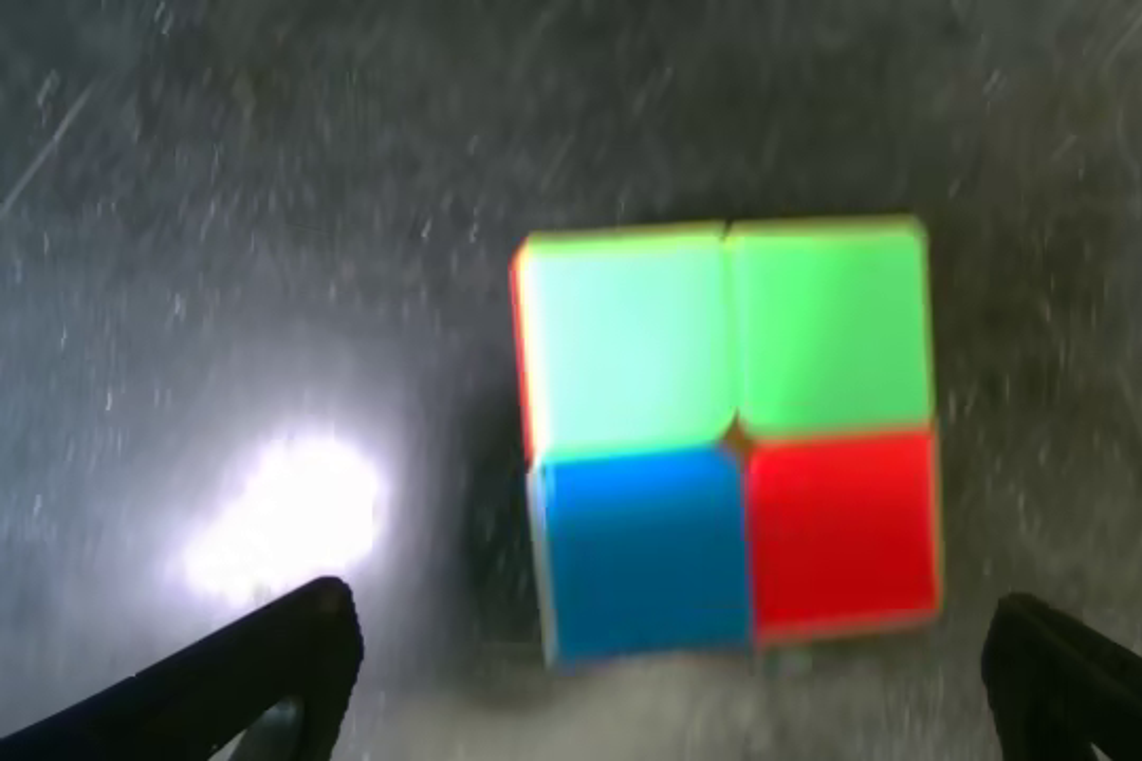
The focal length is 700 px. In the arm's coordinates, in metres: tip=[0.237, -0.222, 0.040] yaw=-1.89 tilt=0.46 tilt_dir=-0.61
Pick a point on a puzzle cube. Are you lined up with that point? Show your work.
Puzzle cube: at (728, 432)
Spot straight below the gripper: (675, 599)
Offset right in the image ≈ 0.004 m
Offset up in the image ≈ 0.027 m
Image right, in the arm's axes = (cos(yaw), sin(yaw)) = (cos(-1.89), sin(-1.89)) = (-0.314, -0.949)
Image up, in the arm's axes = (-sin(yaw), cos(yaw)) = (0.949, -0.314)
Move = offset right * image right + offset up * image up = 0.004 * (-0.314, -0.949) + 0.027 * (0.949, -0.314) = (0.024, -0.012) m
Target = tip + move = (0.237, -0.222) + (0.024, -0.012) = (0.261, -0.234) m
Length of the move = sqrt(0.024^2 + (-0.012)^2) = 0.027 m
Lined up (within 0.02 m)? 0.027 >= 0.02, so no
